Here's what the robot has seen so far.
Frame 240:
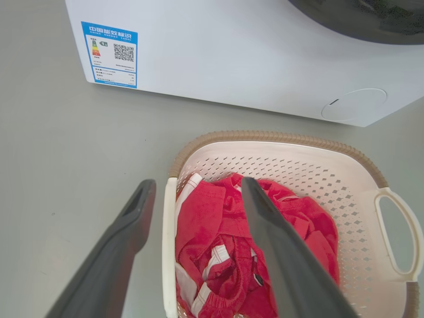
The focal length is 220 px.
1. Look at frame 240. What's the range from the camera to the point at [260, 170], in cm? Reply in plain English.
Looks like 35.9 centimeters.
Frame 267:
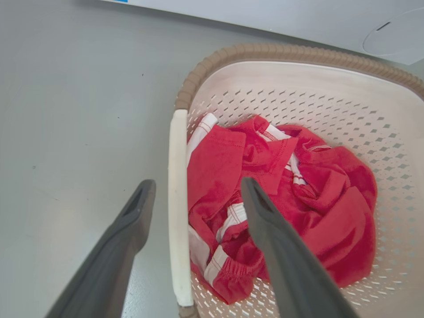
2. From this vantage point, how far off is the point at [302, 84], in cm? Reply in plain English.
About 22.6 centimeters.
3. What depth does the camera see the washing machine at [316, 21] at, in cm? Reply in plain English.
Approximately 30.6 centimeters.
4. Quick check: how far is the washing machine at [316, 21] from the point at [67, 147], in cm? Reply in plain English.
They're about 38.4 centimeters apart.
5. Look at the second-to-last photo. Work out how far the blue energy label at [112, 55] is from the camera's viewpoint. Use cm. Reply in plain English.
The camera is 27.8 centimeters from the blue energy label at [112, 55].
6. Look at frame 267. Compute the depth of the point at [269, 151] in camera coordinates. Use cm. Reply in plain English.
That's 27.7 centimeters.
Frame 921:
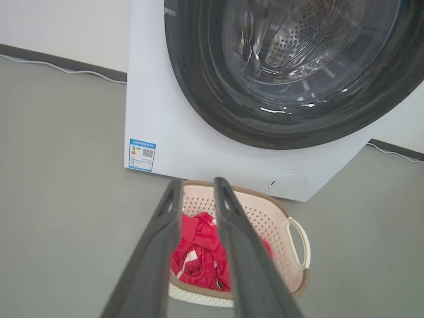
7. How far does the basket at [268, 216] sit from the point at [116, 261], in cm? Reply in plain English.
It comes to 38.7 centimeters.
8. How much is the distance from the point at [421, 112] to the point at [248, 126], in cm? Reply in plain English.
Best guess: 117.6 centimeters.
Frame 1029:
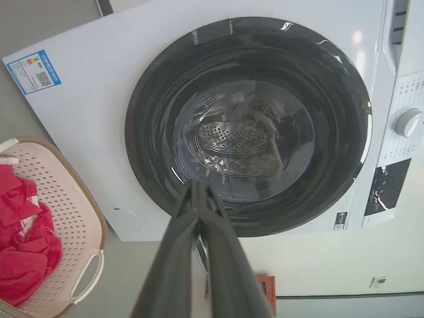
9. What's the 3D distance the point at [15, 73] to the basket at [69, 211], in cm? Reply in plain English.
It comes to 34.2 centimeters.
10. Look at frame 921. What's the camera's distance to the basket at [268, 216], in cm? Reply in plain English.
Estimated at 57.3 centimeters.
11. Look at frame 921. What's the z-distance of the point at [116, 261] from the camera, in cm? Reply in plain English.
That's 49.6 centimeters.
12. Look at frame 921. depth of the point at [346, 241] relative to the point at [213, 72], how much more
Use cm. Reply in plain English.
29.7 centimeters.
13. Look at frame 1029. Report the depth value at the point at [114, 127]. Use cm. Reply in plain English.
Close to 50.1 centimeters.
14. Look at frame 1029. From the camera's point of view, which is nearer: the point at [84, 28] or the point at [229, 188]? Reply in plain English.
Pretty sure it's the point at [84, 28].
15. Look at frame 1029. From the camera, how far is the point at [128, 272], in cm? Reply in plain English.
Estimated at 81.8 centimeters.
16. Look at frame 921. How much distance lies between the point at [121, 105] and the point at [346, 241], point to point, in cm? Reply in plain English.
approx 97.5 centimeters
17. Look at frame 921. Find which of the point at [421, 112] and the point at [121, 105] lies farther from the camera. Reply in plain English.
The point at [421, 112] lies farther out.
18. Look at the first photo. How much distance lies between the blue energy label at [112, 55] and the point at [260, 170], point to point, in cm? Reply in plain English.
Just about 28.0 centimeters.
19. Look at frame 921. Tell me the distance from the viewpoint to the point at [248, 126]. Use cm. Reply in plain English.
Around 51.7 centimeters.
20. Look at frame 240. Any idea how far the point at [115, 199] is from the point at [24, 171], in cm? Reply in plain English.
Straight line: 14.5 centimeters.
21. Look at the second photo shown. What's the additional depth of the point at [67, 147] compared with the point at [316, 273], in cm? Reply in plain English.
I'd say 20.4 centimeters.
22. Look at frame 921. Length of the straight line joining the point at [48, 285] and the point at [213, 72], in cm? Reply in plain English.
Best guess: 56.0 centimeters.
